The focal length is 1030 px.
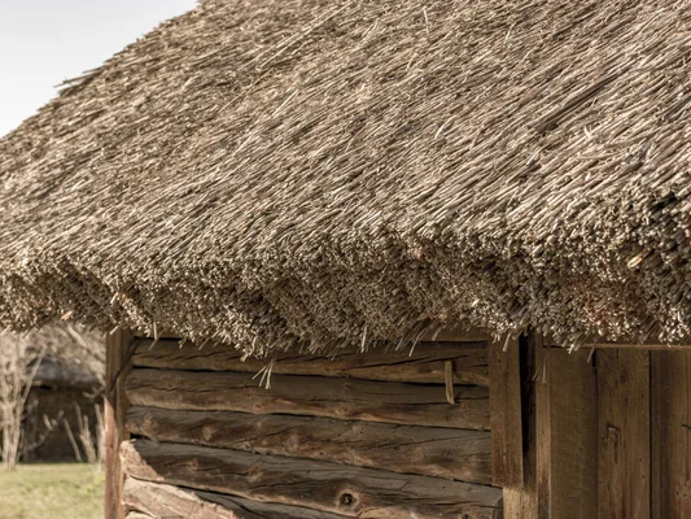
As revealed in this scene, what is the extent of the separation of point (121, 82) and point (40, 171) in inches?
44.1

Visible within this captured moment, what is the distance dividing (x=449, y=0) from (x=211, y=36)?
2.07 meters

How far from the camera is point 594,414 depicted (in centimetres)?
378

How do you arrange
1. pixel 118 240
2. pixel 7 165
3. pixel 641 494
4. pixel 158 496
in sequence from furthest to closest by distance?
pixel 7 165 > pixel 158 496 > pixel 118 240 > pixel 641 494

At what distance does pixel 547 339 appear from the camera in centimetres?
363

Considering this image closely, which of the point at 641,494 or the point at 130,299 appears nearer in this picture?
the point at 641,494

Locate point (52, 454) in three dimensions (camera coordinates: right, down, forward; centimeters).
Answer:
(-563, 375, 1969)

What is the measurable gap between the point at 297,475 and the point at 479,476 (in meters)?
1.07

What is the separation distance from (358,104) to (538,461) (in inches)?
66.8

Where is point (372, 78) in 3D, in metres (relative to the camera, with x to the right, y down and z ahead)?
(0.12, -0.82, 4.63)

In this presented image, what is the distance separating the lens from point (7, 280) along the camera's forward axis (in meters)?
4.94

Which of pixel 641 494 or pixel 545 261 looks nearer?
pixel 545 261

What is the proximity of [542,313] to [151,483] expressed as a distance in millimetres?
3245

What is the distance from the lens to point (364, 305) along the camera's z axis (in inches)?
135

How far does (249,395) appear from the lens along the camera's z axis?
16.4ft

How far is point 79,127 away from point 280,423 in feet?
8.39

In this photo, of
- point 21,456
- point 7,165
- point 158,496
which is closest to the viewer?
point 158,496

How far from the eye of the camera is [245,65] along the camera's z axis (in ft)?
19.3

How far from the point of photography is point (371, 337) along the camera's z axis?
3.58m

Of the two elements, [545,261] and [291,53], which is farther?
[291,53]

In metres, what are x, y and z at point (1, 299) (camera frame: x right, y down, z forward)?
(-1.77, 0.20, 5.27)

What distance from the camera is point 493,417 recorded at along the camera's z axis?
12.4 ft

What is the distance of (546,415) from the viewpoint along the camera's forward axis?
141 inches
